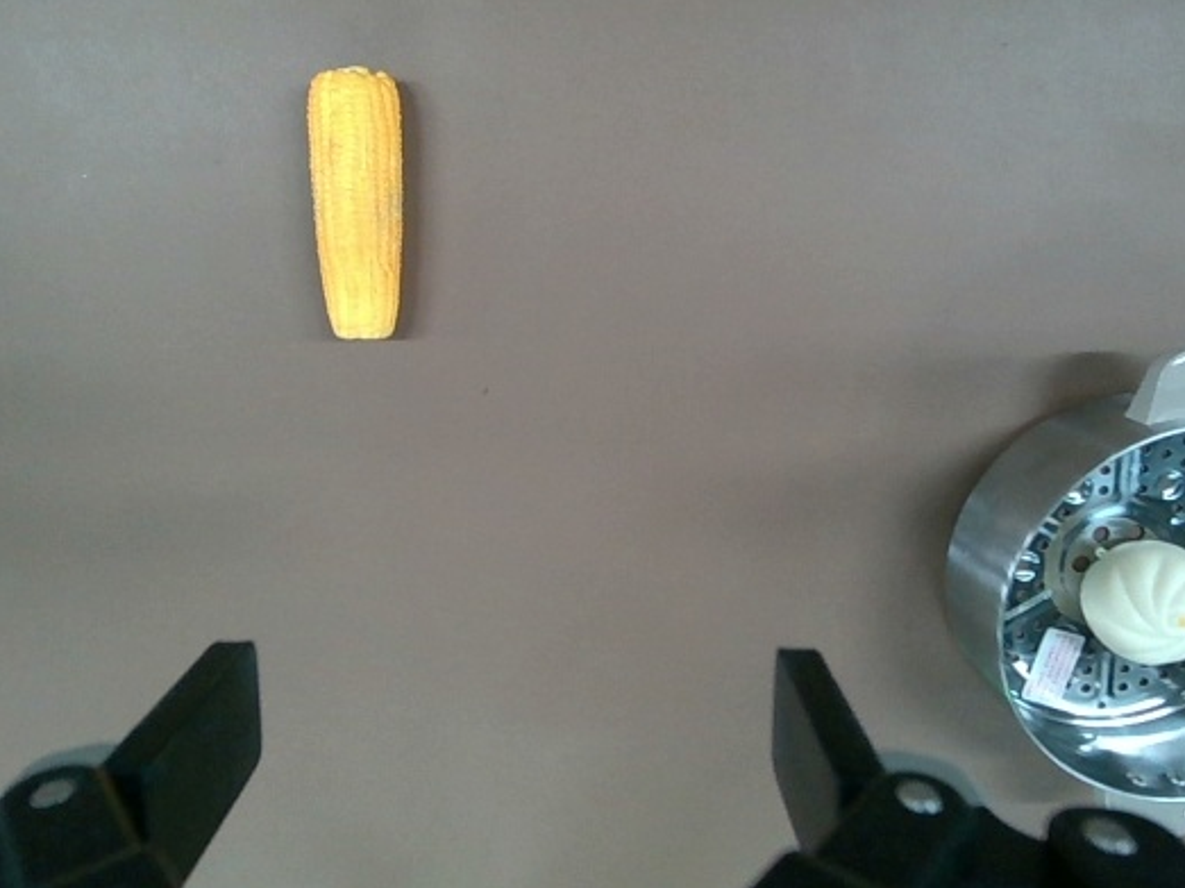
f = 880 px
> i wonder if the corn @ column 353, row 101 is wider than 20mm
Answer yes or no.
yes
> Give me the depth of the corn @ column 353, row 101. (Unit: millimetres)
483mm
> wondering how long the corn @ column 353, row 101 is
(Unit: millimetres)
152mm
